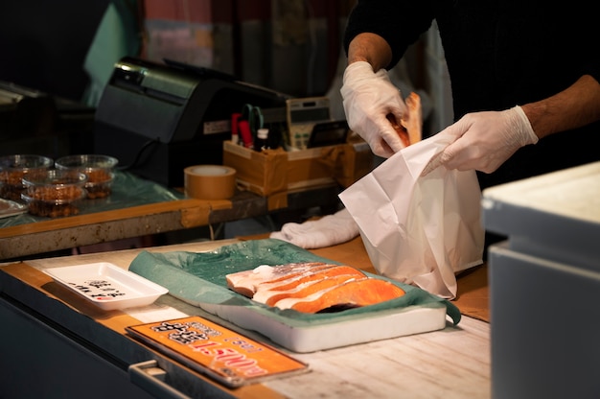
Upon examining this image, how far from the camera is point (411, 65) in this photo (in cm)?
574

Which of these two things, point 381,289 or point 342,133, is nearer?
point 381,289

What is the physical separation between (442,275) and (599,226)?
1002 mm

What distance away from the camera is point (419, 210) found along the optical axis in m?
2.45

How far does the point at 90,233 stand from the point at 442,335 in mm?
1350

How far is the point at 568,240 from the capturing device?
4.93ft

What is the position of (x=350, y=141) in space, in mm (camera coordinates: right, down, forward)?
(188, -217, 3580)

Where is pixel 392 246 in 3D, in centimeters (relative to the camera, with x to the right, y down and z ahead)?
(24, 12, 247)

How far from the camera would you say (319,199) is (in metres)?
3.53

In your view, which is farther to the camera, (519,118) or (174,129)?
(174,129)

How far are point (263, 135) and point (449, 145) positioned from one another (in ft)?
3.58

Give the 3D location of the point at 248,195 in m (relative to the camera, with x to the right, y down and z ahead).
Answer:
(-0.18, -0.02, 3.40)

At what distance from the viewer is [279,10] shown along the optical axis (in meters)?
5.56

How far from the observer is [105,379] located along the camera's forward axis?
2189 millimetres

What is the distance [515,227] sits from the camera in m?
1.57

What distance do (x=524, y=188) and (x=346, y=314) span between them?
1.87 ft

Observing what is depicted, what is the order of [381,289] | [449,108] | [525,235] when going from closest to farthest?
[525,235] < [381,289] < [449,108]

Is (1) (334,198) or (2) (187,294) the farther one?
(1) (334,198)

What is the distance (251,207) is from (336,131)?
0.44 metres

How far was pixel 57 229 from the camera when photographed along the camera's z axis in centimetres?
298

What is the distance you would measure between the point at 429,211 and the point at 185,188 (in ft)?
3.85

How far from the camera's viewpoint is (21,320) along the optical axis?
247 centimetres

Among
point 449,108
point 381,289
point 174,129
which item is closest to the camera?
point 381,289
